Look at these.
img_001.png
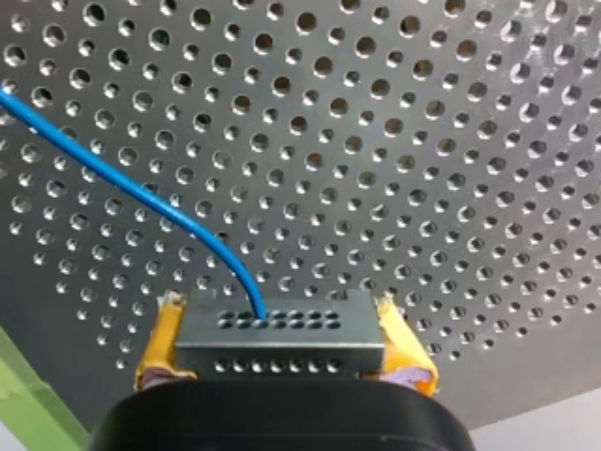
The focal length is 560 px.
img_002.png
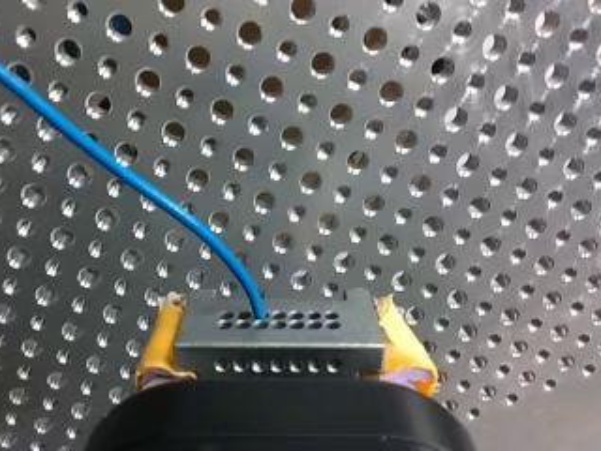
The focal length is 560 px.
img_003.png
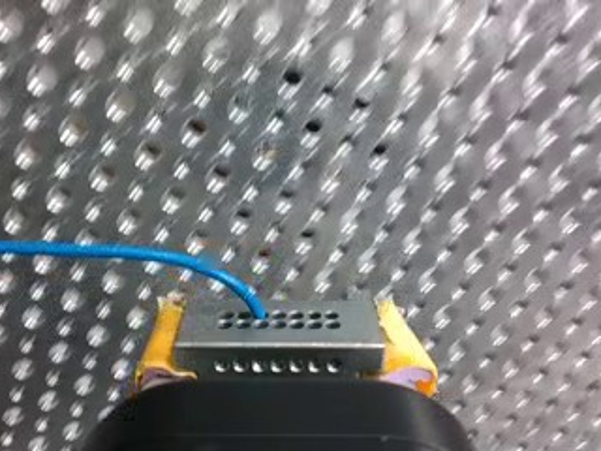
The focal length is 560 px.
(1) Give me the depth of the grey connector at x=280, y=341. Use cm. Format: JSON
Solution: {"value_cm": 10.9}
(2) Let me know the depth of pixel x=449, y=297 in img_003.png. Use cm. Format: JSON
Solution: {"value_cm": 24.8}
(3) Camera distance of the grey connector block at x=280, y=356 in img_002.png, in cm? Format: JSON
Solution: {"value_cm": 10.7}
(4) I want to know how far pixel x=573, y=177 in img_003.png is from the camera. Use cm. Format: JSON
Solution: {"value_cm": 23.0}
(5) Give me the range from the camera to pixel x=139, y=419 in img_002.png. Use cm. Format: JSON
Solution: {"value_cm": 8.0}
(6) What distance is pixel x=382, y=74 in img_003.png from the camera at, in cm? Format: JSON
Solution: {"value_cm": 20.8}
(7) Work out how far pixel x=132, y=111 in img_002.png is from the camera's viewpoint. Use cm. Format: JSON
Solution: {"value_cm": 20.7}
